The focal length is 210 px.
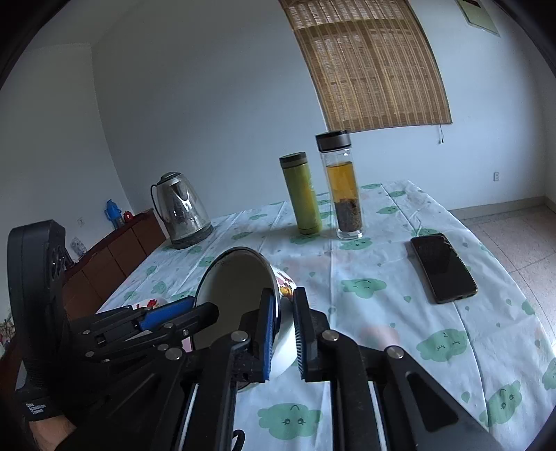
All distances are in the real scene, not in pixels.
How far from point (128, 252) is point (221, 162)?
1.41 metres

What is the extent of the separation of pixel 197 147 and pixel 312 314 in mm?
2120

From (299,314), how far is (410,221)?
0.43 meters

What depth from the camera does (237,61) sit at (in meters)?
1.34

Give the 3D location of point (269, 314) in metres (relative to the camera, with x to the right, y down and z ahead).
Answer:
(-0.005, 0.035, 0.096)

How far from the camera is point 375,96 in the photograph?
1.33 meters

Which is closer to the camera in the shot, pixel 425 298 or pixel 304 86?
pixel 425 298

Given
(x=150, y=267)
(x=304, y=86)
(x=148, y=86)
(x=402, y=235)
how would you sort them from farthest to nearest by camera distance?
1. (x=148, y=86)
2. (x=304, y=86)
3. (x=150, y=267)
4. (x=402, y=235)

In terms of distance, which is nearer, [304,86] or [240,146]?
[304,86]

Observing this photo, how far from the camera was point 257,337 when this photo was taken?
0.08 m

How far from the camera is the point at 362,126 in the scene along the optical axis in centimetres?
149.8

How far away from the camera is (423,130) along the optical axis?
134.2 centimetres

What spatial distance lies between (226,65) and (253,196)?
50.97 inches

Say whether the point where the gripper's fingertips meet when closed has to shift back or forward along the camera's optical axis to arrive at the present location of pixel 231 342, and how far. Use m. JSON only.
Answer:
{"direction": "back", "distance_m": 0.054}

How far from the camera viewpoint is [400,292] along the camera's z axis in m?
0.27

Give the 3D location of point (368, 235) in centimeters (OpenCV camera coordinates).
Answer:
(18.6, -0.7, 42.1)

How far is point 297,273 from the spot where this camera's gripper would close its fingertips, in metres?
0.26

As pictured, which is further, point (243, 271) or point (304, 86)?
point (304, 86)

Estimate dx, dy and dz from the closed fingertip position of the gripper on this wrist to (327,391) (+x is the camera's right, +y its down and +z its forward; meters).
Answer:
(0.049, 0.126, 0.051)

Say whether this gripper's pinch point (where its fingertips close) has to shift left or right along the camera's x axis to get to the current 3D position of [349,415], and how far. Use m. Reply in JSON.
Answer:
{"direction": "right", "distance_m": 0.018}

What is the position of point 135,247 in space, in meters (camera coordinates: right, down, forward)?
(-1.627, 0.098, 1.999)

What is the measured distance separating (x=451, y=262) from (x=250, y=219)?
594 millimetres

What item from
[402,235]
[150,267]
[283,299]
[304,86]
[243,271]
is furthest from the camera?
[304,86]

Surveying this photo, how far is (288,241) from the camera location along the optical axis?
19.59 inches

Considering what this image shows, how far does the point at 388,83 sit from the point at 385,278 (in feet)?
5.87

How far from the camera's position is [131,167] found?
6.834 ft

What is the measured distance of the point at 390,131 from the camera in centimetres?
143.7
